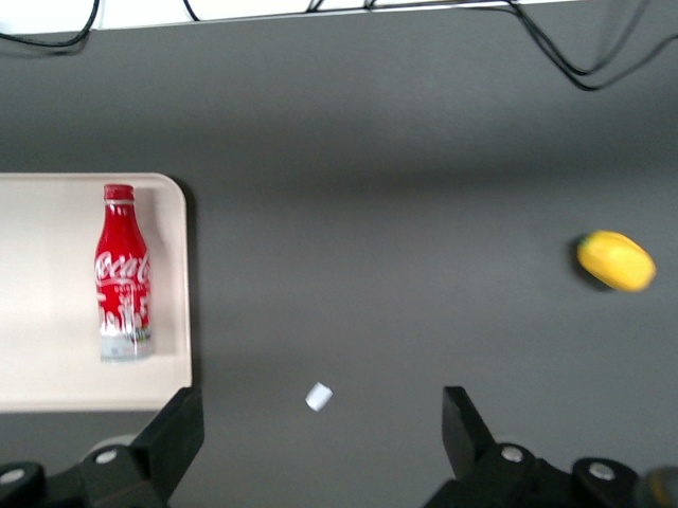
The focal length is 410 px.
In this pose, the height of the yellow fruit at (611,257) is 4.7 cm.
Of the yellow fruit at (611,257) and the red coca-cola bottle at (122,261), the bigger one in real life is the red coca-cola bottle.
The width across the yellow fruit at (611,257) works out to 5.3 cm.
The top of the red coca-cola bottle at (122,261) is 4.5 cm above the work surface.
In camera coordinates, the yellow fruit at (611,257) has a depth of 43.6 cm.
